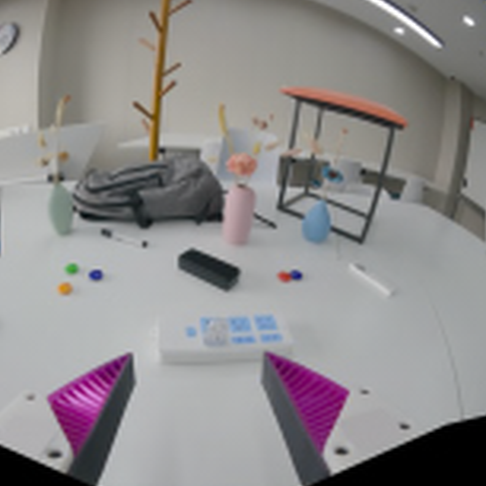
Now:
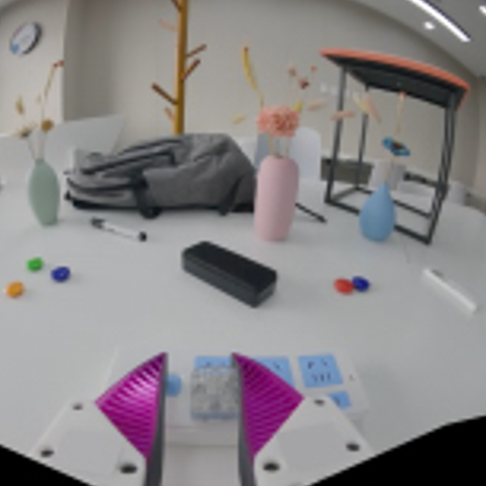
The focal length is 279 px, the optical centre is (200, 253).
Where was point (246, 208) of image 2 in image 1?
[216, 217]
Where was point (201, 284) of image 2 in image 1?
[192, 278]
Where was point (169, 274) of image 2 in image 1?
[170, 273]
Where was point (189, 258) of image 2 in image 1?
[182, 261]
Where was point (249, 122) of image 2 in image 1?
[213, 121]
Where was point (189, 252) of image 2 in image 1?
[182, 257]
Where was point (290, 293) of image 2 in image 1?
[249, 282]
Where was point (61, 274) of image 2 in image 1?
[97, 275]
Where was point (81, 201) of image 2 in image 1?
[87, 214]
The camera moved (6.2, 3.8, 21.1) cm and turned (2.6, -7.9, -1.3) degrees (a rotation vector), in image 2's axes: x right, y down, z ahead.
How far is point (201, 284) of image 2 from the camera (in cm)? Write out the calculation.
In image 1: (192, 278)
Lens distortion: small
Corrected for the turn = (192, 278) rotated by (-2.6, 7.9, 1.3) degrees = (230, 291)
Disparity in x = 230 - 201 = 29 px
Pixels from centre = 230 - 200 = 30 px
Depth = (focal length * move right - pixels from centre * move ahead) / disparity = (279 * 6.2 - 30 * 21.1) / 29 = (1729.8 - 633) / 29 = 1096.8 / 29 = 37.8 cm
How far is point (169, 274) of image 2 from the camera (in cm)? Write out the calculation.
In image 1: (170, 273)
Lens distortion: small
Corrected for the turn = (170, 273) rotated by (-2.6, 7.9, 1.3) degrees = (208, 285)
Disparity in x = 208 - 169 = 39 px
Pixels from centre = 208 - 200 = 8 px
Depth = (focal length * move right - pixels from centre * move ahead) / disparity = (279 * 6.2 - 8 * 21.1) / 39 = (1729.8 - 168.8) / 39 = 1561 / 39 = 40.0 cm
